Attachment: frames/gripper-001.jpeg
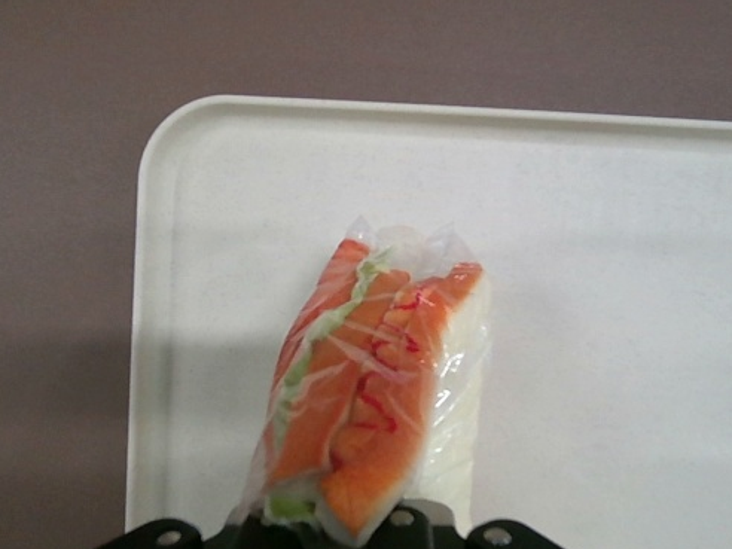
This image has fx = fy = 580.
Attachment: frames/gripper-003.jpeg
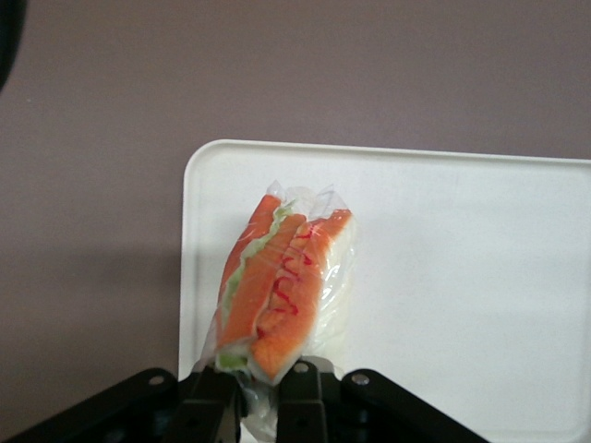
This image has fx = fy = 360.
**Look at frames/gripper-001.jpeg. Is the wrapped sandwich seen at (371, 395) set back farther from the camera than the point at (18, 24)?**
No

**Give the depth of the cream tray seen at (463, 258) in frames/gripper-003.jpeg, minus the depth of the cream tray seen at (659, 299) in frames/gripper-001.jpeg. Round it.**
9cm

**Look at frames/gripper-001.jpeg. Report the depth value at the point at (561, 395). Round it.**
23cm

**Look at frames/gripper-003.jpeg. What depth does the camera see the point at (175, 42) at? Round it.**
30cm

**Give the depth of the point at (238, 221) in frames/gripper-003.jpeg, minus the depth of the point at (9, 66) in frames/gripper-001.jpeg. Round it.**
6cm

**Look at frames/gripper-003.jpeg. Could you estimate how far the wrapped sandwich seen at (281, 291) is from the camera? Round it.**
14cm

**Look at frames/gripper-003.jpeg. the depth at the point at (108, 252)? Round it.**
30cm

